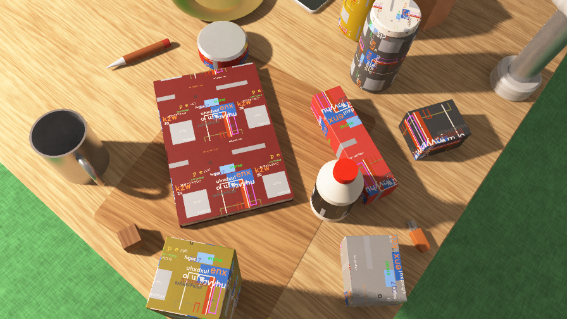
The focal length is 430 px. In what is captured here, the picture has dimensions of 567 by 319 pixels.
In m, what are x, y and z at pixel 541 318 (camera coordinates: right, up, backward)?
(0.790, -0.488, -1.330)

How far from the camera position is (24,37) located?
0.743 m

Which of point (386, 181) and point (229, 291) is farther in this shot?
point (386, 181)

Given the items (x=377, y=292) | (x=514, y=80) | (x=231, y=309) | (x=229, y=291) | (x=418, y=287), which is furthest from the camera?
(x=418, y=287)

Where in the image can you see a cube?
[131,238]

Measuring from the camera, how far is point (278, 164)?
651mm

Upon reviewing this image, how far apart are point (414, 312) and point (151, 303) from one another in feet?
3.643

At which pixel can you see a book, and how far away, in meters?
(220, 144), 0.660 meters

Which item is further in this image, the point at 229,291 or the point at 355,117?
the point at 355,117

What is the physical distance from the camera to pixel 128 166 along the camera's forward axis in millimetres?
657

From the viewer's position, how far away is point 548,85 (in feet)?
5.559

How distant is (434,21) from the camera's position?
78.6cm

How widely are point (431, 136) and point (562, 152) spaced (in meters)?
1.214

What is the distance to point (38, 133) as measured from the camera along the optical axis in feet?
1.919

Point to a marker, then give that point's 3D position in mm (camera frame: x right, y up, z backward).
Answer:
(142, 53), at (-237, 178, -727)

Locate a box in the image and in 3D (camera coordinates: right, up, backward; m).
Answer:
(372, 271), at (0.116, -0.145, -0.564)

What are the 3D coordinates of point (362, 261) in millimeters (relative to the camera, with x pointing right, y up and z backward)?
(104, -134, -568)

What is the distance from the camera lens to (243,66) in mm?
720

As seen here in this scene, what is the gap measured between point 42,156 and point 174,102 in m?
0.207

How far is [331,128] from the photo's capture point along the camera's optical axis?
0.655 metres

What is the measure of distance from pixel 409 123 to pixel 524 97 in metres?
0.225
